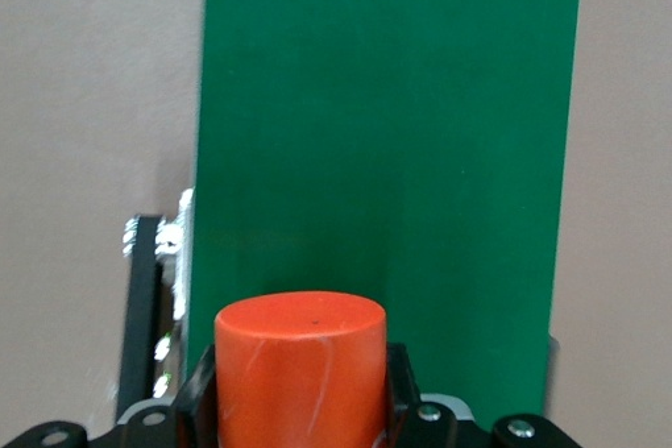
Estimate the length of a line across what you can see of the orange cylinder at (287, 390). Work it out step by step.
True size ≈ 4.2 cm
Edges: (216, 390), (386, 390)
Size in pixels = 386 - 216 = 170 px
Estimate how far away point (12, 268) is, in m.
0.238
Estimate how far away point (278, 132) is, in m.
0.192
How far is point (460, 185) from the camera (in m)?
0.205
